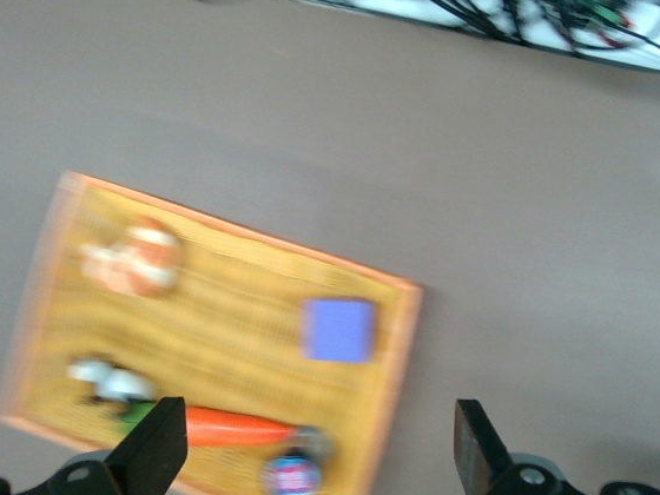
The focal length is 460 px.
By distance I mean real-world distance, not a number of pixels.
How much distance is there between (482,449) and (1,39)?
0.74 meters

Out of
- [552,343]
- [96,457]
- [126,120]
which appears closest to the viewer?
[96,457]

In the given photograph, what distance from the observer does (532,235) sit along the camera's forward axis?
0.50 meters

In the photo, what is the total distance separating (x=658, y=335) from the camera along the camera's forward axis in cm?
47.7

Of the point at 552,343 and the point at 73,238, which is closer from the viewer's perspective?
the point at 552,343

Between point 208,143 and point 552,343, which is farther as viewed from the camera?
point 208,143

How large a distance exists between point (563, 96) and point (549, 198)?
0.12 meters

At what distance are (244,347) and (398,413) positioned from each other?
193 mm

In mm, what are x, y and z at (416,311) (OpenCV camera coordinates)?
(98, 73, 512)

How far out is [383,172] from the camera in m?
0.53

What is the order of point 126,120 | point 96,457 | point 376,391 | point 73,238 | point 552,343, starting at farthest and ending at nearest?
point 126,120 > point 73,238 > point 552,343 > point 376,391 > point 96,457

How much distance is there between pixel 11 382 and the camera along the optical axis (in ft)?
1.90

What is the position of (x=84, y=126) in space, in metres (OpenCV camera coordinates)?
(-0.305, -0.150, 0.579)

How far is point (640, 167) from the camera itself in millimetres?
487

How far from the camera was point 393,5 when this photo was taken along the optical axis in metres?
0.52

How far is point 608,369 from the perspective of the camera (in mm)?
483

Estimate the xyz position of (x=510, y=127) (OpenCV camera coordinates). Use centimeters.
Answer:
(20.5, -13.5, 50.9)

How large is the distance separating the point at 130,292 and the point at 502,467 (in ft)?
1.58

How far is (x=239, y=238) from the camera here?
48.9cm

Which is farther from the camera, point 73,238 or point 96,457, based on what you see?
point 73,238

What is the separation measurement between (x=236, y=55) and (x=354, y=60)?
14.3 cm

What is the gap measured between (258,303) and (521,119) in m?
0.37

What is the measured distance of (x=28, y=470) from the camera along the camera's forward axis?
0.57m
